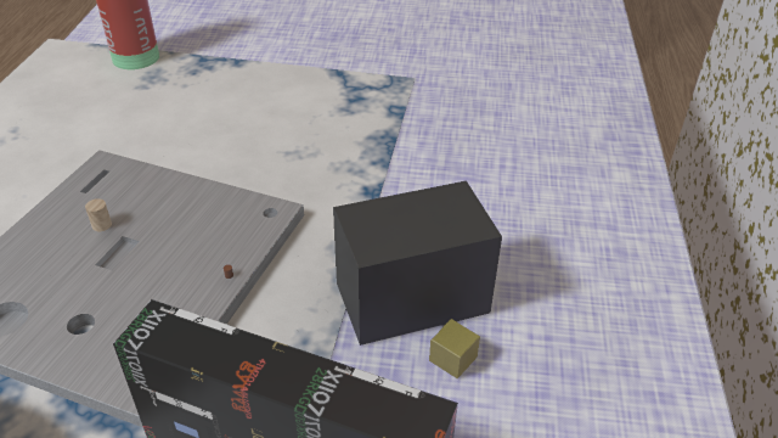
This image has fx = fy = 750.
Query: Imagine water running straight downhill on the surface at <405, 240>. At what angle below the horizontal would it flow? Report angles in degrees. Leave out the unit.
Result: 0
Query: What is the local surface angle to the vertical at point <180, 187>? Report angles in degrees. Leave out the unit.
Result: 90
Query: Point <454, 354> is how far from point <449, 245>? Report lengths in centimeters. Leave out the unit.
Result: 6
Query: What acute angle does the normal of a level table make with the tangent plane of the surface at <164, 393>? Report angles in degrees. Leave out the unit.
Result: 0
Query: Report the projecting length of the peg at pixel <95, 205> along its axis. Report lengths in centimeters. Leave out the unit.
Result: 2
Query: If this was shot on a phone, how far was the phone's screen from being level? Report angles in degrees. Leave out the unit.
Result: 48
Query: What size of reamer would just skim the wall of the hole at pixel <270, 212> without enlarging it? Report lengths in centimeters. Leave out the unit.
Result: 1
